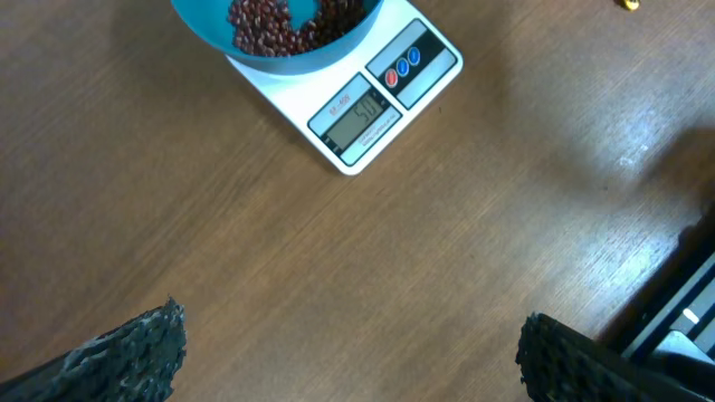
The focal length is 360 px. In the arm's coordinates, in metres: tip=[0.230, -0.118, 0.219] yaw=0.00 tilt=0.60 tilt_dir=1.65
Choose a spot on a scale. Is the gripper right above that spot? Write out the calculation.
Scale: pixel (351, 104)
Where the gripper would land: (369, 276)
Gap right in the image ≈ -0.017 m
Gap up in the image ≈ 0.151 m
Image right, in the arm's axes = (cos(yaw), sin(yaw)) = (cos(0.00), sin(0.00)) = (1.000, 0.000)
Image up, in the arm's axes = (-sin(yaw), cos(yaw)) = (0.000, 1.000)
Move = gap right * image right + gap up * image up = -0.017 * (1.000, 0.000) + 0.151 * (0.000, 1.000) = (-0.017, 0.151) m
Target = tip + move = (0.230, -0.118) + (-0.017, 0.151) = (0.213, 0.033) m
Length of the move = sqrt((-0.017)^2 + 0.151^2) = 0.152 m
Lined up (within 0.02 m)? 0.152 >= 0.02, so no
